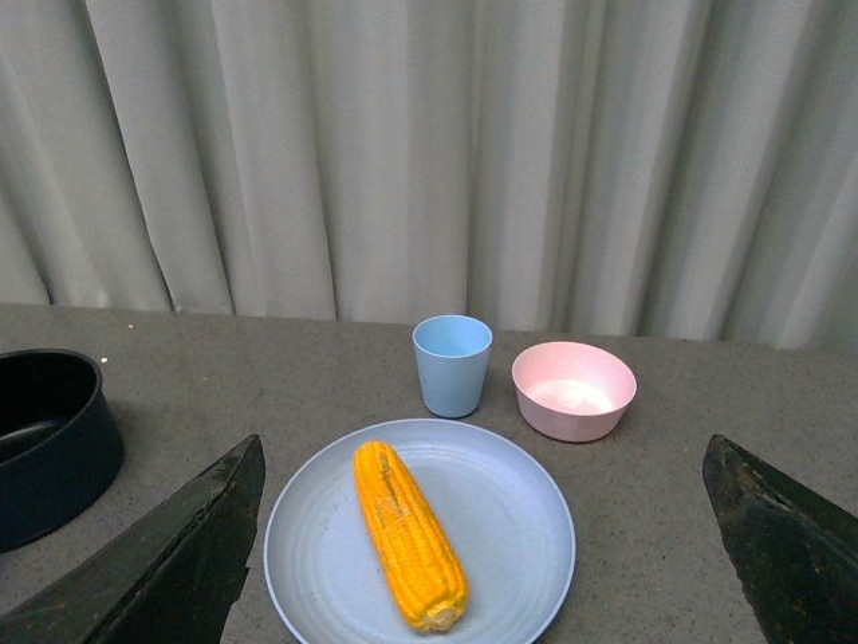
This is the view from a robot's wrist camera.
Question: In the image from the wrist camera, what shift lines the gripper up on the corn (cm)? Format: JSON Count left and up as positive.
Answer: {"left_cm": 1.4, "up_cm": -22.9}

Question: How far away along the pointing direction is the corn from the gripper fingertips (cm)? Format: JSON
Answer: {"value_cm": 14.0}

